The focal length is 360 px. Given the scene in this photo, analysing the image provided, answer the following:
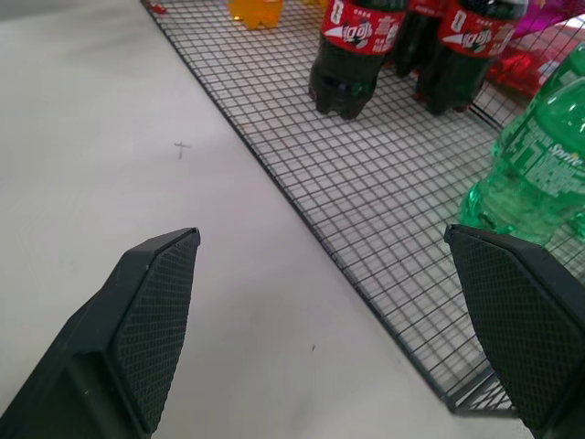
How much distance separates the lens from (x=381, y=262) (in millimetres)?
238

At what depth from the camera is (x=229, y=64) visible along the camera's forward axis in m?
0.352

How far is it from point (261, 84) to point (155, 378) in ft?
1.034

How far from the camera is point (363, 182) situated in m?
0.285

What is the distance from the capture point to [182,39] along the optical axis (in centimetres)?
36.4

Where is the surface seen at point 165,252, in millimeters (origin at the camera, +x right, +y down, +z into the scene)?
(-26, 7, 78)

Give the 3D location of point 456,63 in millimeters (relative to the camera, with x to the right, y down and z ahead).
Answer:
(154, -141, 325)

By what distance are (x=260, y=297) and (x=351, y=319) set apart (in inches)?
2.14

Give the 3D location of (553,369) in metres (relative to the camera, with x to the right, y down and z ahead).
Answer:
(0.047, 0.027, 0.062)

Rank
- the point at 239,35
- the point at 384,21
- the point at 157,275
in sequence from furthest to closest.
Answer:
the point at 239,35 > the point at 384,21 > the point at 157,275

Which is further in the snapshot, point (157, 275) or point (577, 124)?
point (577, 124)

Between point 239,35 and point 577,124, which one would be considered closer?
point 577,124

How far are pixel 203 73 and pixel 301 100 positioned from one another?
9.4 cm

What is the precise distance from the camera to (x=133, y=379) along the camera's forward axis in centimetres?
6.2

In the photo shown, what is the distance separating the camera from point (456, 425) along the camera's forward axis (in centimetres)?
18.2

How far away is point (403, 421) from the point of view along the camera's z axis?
17.9 centimetres

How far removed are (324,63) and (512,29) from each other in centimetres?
16.5

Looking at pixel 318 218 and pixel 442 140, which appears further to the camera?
pixel 442 140

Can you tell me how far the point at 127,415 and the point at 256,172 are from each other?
0.215 m

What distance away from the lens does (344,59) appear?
286mm

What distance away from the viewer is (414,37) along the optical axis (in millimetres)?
360

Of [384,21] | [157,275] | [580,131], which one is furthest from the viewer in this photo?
[384,21]

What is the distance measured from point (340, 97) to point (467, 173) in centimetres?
13.2
